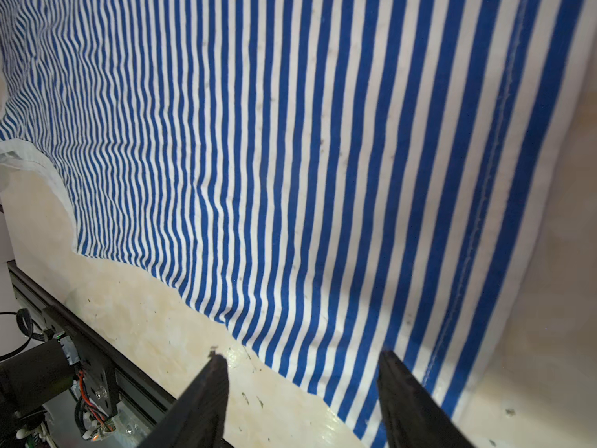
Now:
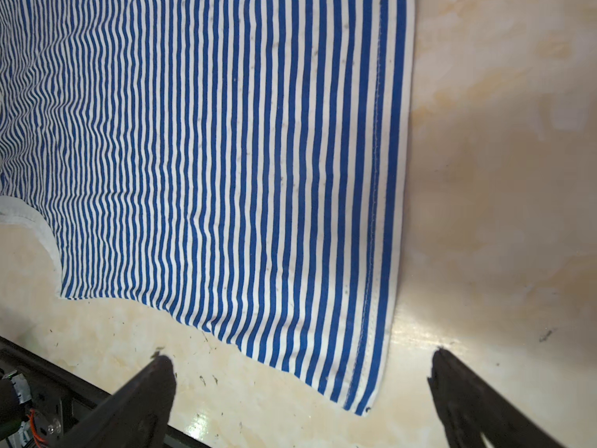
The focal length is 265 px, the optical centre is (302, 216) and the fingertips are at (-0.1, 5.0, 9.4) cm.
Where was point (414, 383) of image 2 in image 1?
out of view
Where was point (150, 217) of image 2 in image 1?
[154, 178]
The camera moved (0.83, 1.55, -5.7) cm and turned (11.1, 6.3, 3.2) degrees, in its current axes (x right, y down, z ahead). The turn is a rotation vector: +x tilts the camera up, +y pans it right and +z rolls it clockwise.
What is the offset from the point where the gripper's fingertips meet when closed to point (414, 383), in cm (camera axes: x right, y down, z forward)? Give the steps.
In image 1: out of view, so can't triangulate
Depth ≈ 14.7 cm
Right of the camera ≈ 6.2 cm
Down from the camera ≈ 8.7 cm
Offset = (right, down, depth) - fingertips = (6.2, 8.7, 14.7) - (-0.1, 5.0, 9.4) = (6.3, 3.7, 5.3) cm
Between the fingers? no
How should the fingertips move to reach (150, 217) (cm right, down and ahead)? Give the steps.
In image 1: (154, 178)
Lens distortion: small
With the camera's turn undone = (154, 178) rotated by (-11.1, -6.3, -3.2) degrees = (114, 238)
Parallax in x = 114 - 150 = -36 px
Pixels from centre = 114 - 302 = -188 px
Depth = (focal length · move right - pixels from centre · move ahead) / parallax = (265 · 0.83 - (-188) · (-5.7)) / (-36) = (219.95 - 1071.6) / (-36) = -851.65 / (-36) = 23.7 cm
Right of the camera = (x - centre x) · depth / focal length = (150 - 302) · 23.7 / 265 = -13.6 cm
Down from the camera = (y - centre y) · depth / focal length = (217 - 216) · 23.7 / 265 = 0.1 cm
Offset = (right, down, depth) - fingertips = (-13.6, 0.1, 23.7) - (-0.1, 5.0, 9.4) = (-13.5, -4.9, 14.3) cm
Between the fingers? no
